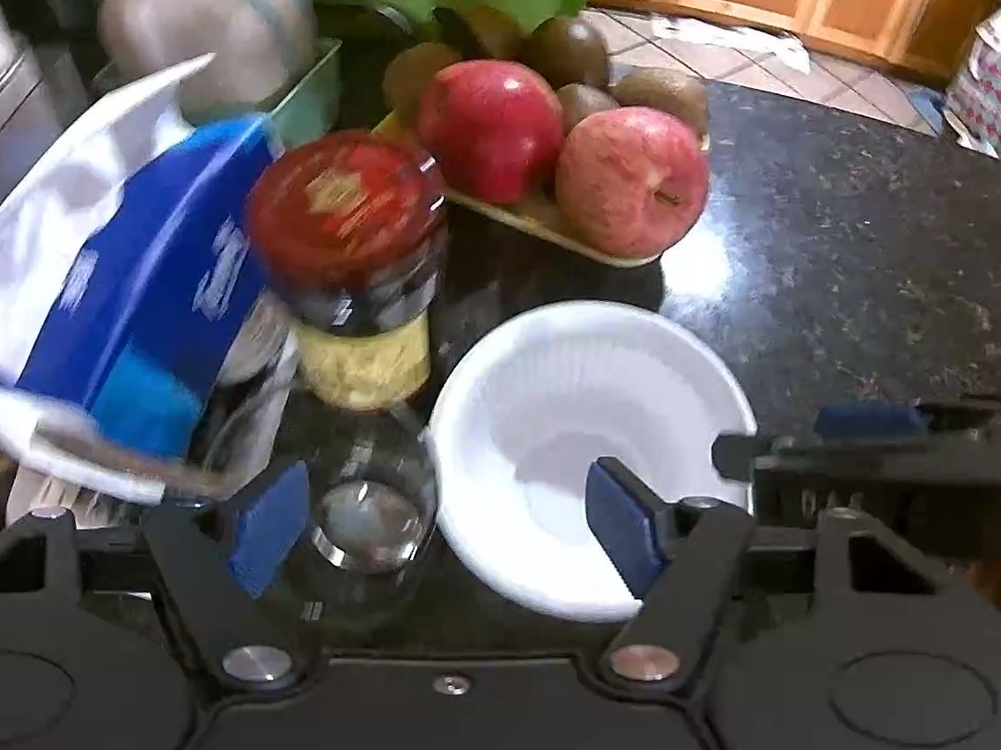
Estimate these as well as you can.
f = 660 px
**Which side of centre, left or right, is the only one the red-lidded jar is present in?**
Left.

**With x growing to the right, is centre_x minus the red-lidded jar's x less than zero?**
No.

